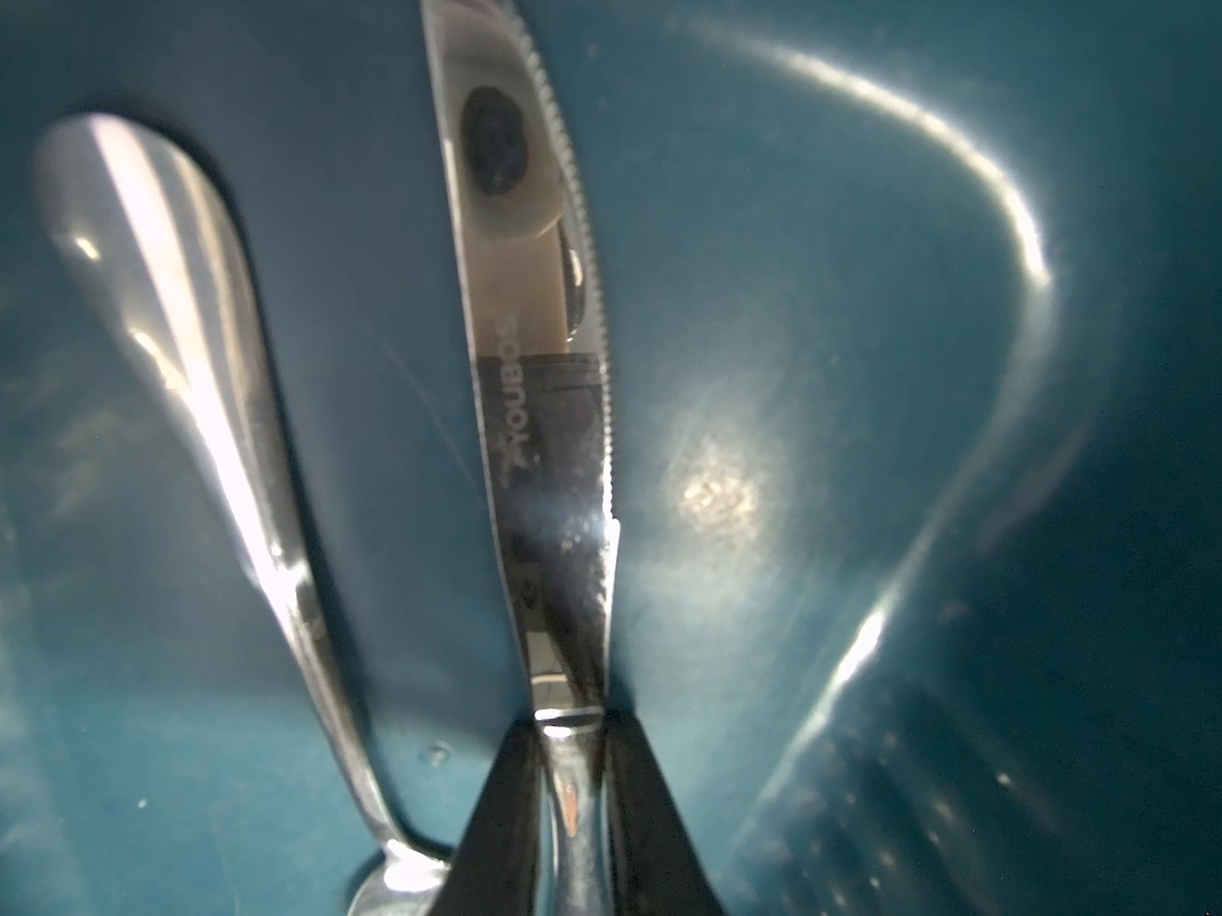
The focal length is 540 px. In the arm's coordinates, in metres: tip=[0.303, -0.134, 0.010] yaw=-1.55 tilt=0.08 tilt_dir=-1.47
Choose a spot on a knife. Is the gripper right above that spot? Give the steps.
Knife: at (533, 392)
Where the gripper would land: (555, 749)
Error right in the picture ≈ -0.003 m
Error up in the picture ≈ 0.064 m
Picture right, in the arm's axes = (cos(yaw), sin(yaw)) = (cos(-1.55), sin(-1.55)) = (0.021, -1.000)
Picture up, in the arm's axes = (-sin(yaw), cos(yaw)) = (1.000, 0.021)
Move = error right * picture right + error up * picture up = -0.003 * (0.021, -1.000) + 0.064 * (1.000, 0.021) = (0.064, 0.004) m
New position = tip + move = (0.303, -0.134) + (0.064, 0.004) = (0.367, -0.130) m
Length of the move = sqrt(0.064^2 + 0.004^2) = 0.064 m
Lined up (within 0.02 m)? 0.064 >= 0.02, so no
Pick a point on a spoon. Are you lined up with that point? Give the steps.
Spoon: at (186, 325)
Where the gripper would land: (555, 749)
Error right in the picture ≈ -0.039 m
Error up in the picture ≈ 0.073 m
Picture right, in the arm's axes = (cos(yaw), sin(yaw)) = (cos(-1.55), sin(-1.55)) = (0.021, -1.000)
Picture up, in the arm's axes = (-sin(yaw), cos(yaw)) = (1.000, 0.021)
Move = error right * picture right + error up * picture up = -0.039 * (0.021, -1.000) + 0.073 * (1.000, 0.021) = (0.072, 0.041) m
New position = tip + move = (0.303, -0.134) + (0.072, 0.041) = (0.375, -0.093) m
Length of the move = sqrt(0.072^2 + 0.041^2) = 0.083 m
Lined up (within 0.02 m)? 0.083 >= 0.02, so no
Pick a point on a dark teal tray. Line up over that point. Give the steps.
Dark teal tray: at (945, 473)
Where the gripper would land: (555, 749)
Error right in the picture ≈ 0.053 m
Error up in the picture ≈ 0.051 m
Picture right, in the arm's axes = (cos(yaw), sin(yaw)) = (cos(-1.55), sin(-1.55)) = (0.021, -1.000)
Picture up, in the arm's axes = (-sin(yaw), cos(yaw)) = (1.000, 0.021)
Move = error right * picture right + error up * picture up = 0.053 * (0.021, -1.000) + 0.051 * (1.000, 0.021) = (0.052, -0.052) m
New position = tip + move = (0.303, -0.134) + (0.052, -0.052) = (0.355, -0.186) m
Length of the move = sqrt(0.052^2 + (-0.052)^2) = 0.074 m
Lined up before the move (within 0.02 m)? 0.074 >= 0.02, so no
